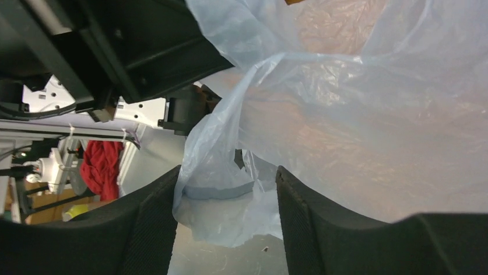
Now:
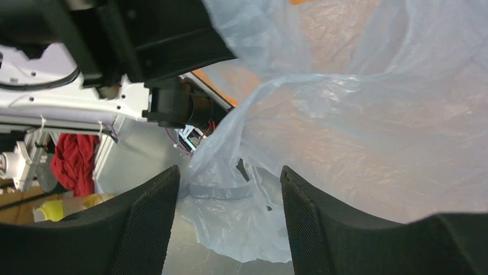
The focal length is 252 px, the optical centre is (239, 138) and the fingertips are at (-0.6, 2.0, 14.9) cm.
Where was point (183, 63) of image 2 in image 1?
[180, 78]
